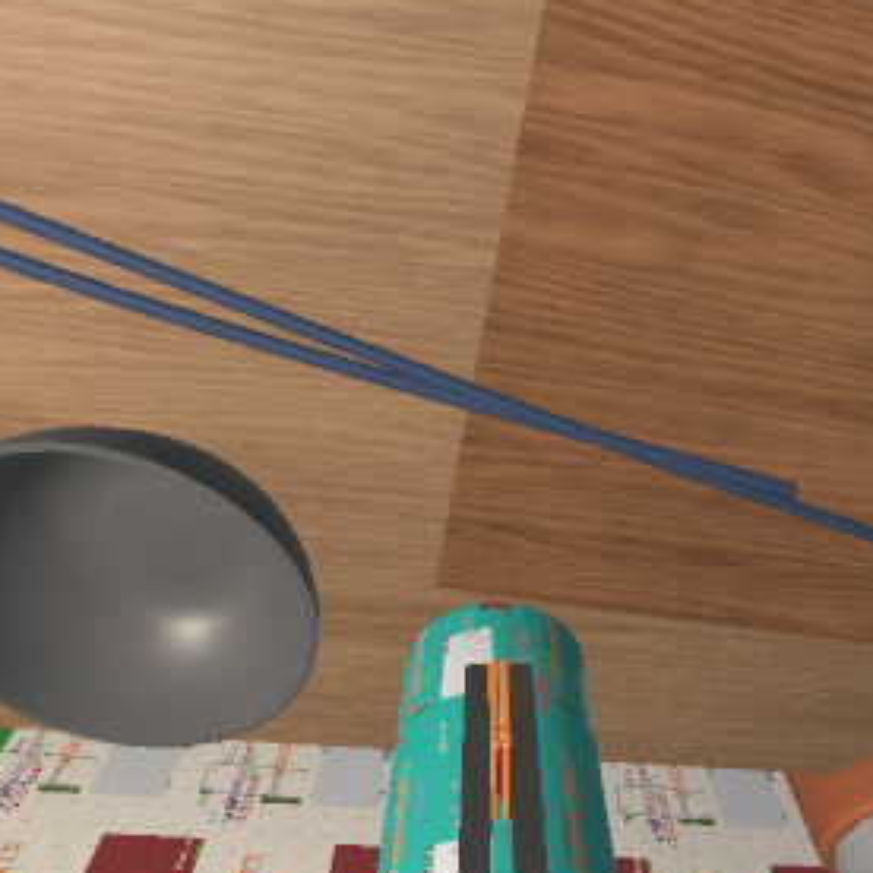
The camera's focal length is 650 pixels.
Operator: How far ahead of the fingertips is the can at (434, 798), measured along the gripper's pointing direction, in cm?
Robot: about 3 cm
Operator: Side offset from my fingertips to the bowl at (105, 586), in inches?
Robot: left by 6 in
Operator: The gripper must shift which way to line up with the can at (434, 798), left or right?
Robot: left
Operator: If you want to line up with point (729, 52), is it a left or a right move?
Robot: right
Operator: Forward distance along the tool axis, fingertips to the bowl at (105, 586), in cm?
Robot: about 10 cm
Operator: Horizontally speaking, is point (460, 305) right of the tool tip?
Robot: no
